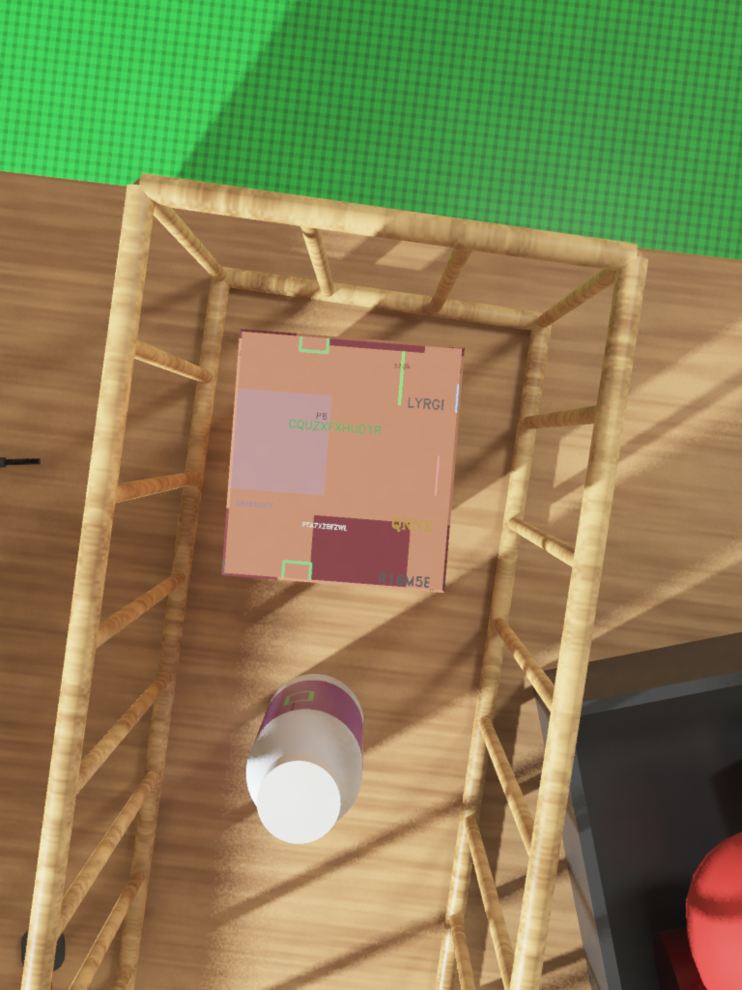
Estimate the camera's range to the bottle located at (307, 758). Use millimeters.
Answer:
454 mm
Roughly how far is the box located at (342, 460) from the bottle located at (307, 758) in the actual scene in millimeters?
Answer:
150 mm
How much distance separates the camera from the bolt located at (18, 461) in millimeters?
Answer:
570 mm
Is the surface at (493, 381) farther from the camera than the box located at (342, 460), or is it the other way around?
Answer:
the surface at (493, 381)
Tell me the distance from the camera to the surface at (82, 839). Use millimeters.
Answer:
580 mm
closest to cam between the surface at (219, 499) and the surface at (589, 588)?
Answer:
the surface at (589, 588)
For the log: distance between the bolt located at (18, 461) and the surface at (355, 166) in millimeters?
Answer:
912 mm
